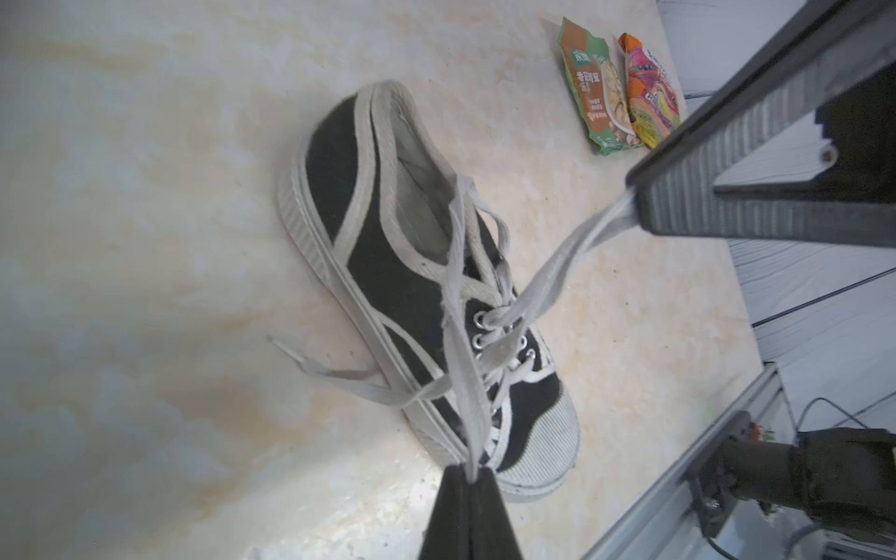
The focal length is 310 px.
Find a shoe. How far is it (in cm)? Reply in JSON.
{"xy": [368, 189], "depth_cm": 13.5}
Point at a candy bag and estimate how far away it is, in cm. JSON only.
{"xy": [651, 98], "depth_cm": 42.0}
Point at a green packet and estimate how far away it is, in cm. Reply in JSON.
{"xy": [592, 76], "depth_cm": 37.2}
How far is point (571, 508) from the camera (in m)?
0.245
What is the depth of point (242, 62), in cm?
17.6
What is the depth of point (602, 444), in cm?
27.8
